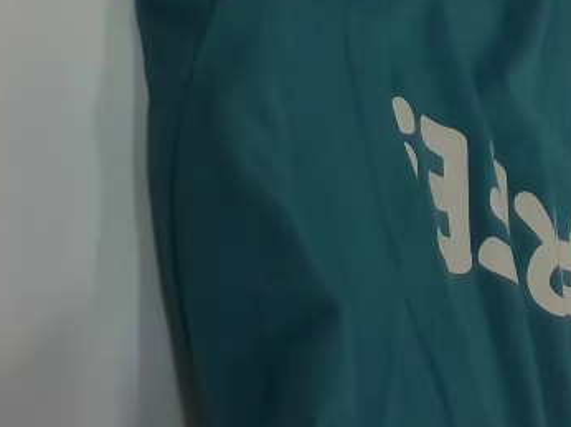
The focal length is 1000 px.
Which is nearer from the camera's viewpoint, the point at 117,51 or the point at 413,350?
the point at 117,51

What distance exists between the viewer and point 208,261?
0.827 ft

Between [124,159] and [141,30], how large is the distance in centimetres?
3.6

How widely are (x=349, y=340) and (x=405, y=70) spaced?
11.6 cm

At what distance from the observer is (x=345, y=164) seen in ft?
1.001

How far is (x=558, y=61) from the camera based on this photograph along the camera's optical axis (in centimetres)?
46.8

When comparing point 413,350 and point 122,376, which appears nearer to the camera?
point 122,376

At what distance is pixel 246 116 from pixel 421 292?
0.095 meters

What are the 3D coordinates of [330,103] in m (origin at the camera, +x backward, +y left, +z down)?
(-0.305, -0.014, -0.034)

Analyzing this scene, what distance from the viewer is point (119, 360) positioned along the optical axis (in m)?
0.234

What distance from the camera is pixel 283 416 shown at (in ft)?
0.814

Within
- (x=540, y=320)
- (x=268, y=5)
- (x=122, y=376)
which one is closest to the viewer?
(x=122, y=376)

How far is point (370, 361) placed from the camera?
0.290m

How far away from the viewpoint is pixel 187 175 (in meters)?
0.254

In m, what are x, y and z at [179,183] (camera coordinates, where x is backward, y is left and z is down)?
(-0.254, 0.027, -0.007)

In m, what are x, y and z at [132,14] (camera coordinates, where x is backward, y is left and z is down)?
(-0.261, 0.039, -0.051)

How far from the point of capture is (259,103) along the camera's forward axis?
27.2 cm

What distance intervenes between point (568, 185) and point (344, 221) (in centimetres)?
18.2

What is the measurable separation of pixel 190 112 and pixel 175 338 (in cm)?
5.7

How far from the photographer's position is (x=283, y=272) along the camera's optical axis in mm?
260

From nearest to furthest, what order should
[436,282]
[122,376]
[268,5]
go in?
[122,376] → [268,5] → [436,282]

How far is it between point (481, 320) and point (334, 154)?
9.7 centimetres
